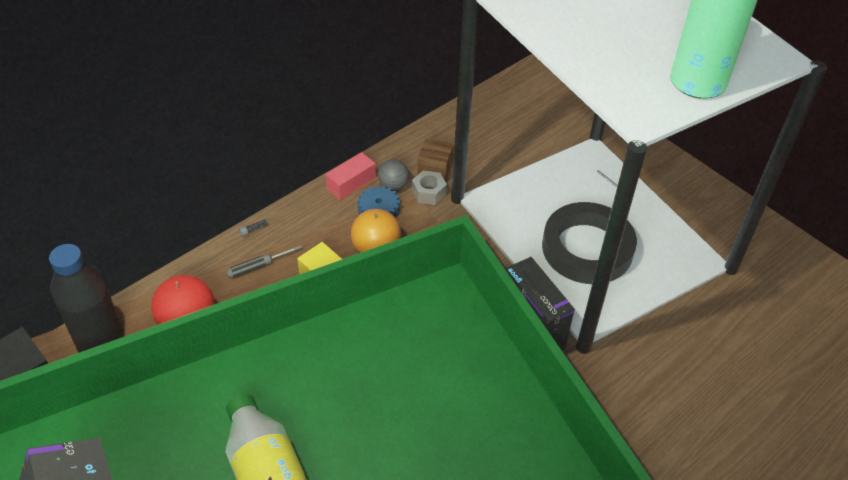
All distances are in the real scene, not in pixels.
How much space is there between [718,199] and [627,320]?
0.809 feet

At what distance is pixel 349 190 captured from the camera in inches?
46.99

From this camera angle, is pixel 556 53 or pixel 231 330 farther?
pixel 231 330

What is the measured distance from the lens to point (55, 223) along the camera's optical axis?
6.525ft

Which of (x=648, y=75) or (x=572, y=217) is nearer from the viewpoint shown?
(x=648, y=75)

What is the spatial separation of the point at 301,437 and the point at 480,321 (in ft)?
0.799

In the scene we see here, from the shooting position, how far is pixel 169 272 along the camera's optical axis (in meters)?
1.109

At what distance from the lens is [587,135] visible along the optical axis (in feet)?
4.202

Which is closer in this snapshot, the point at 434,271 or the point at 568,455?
the point at 568,455

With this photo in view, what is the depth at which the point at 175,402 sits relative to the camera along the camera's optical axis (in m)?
0.992

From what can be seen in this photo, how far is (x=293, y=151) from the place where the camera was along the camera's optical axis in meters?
2.148

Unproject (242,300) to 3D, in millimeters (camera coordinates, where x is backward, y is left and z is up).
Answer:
(-992, 192, -64)

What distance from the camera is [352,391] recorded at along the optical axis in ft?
3.298

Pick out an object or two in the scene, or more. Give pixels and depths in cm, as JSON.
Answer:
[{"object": "bottle", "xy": [83, 299], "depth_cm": 94.9}]

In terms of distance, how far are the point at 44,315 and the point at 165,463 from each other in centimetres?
101.3

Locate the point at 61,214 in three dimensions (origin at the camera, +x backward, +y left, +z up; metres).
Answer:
(-2.006, 0.777, 0.055)

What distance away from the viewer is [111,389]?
99.3 centimetres

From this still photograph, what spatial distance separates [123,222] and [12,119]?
45.5 cm
